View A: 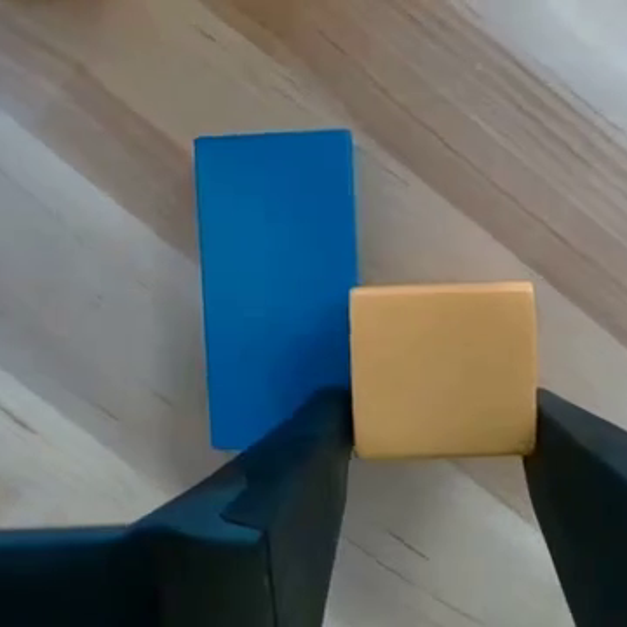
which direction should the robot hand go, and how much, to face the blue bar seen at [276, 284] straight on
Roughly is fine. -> 3cm to the left and 2cm up
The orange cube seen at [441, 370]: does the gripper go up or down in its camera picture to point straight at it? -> up
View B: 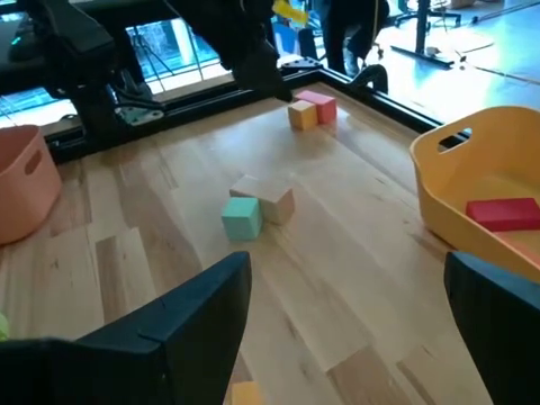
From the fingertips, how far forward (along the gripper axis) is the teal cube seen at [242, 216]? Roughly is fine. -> 22cm
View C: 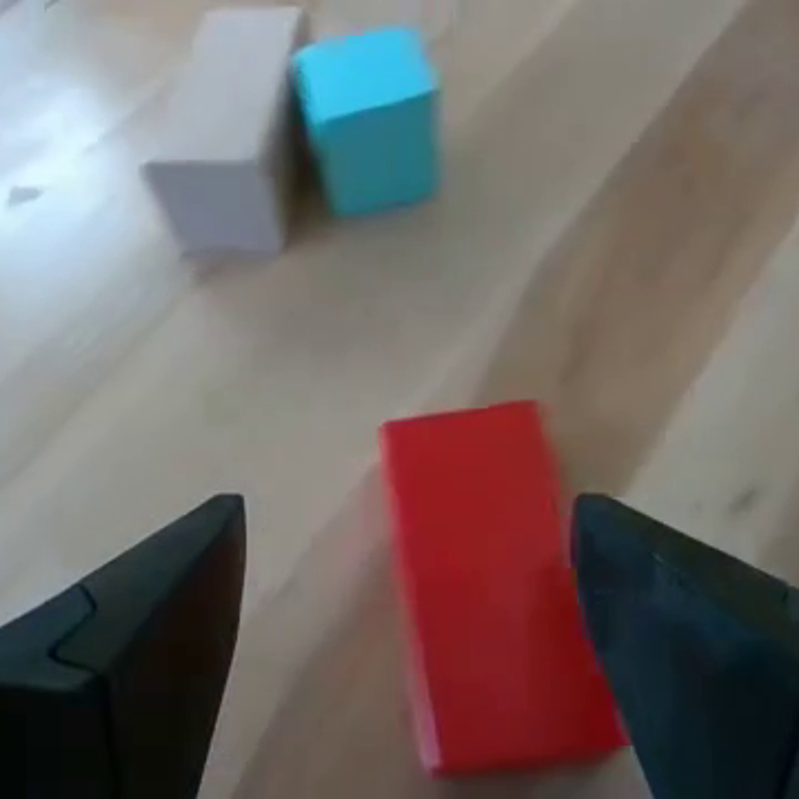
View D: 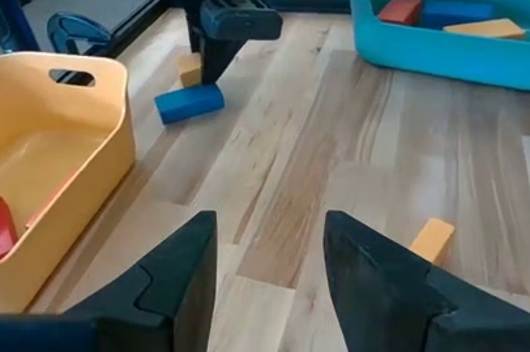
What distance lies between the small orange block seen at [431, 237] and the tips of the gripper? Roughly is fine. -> 15cm
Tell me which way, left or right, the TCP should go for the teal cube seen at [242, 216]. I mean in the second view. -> left
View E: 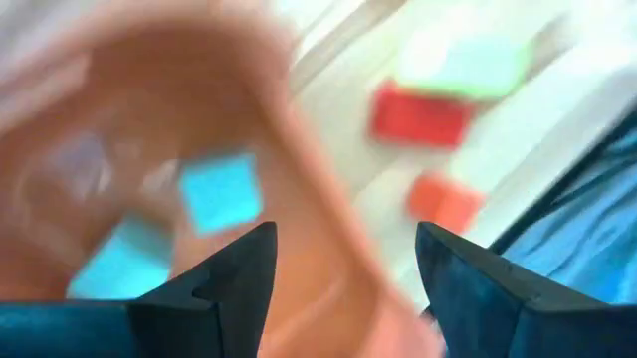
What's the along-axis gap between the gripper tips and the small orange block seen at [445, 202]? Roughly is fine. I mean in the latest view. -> 10cm
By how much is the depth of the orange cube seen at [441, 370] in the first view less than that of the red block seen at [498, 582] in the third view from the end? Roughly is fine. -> 3cm
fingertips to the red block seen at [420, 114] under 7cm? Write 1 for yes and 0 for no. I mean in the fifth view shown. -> 0
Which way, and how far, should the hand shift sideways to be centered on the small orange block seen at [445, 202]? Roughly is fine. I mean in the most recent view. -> 7cm to the right
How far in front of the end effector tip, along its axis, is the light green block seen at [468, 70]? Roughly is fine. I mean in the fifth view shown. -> 9cm
